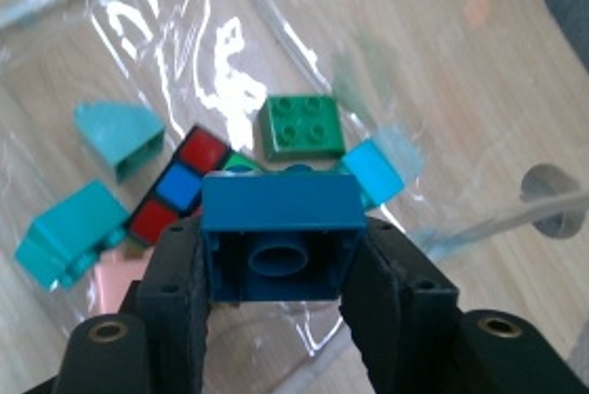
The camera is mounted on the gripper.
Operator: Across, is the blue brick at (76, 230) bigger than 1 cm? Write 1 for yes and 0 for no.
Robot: 1
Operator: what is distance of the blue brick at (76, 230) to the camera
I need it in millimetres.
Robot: 159 mm
